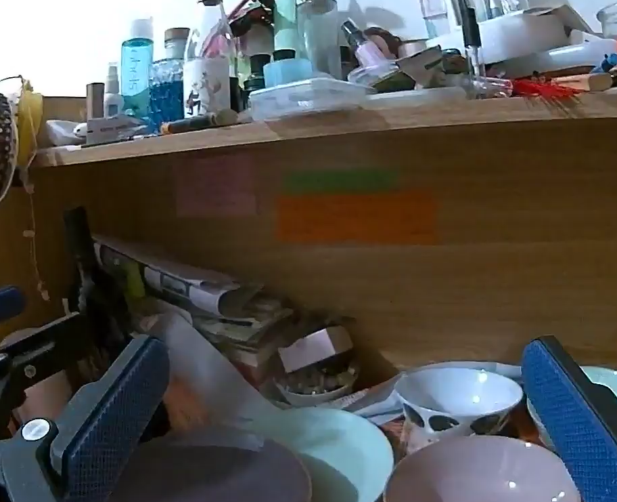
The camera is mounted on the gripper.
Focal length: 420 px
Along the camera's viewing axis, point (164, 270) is 474 mm out.
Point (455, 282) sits 467 mm from the camera.
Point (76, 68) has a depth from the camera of 668 mm.
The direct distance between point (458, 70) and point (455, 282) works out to 287 mm.
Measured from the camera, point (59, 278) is 500 mm away.
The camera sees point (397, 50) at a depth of 382 mm.
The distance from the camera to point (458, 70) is 235 mm.
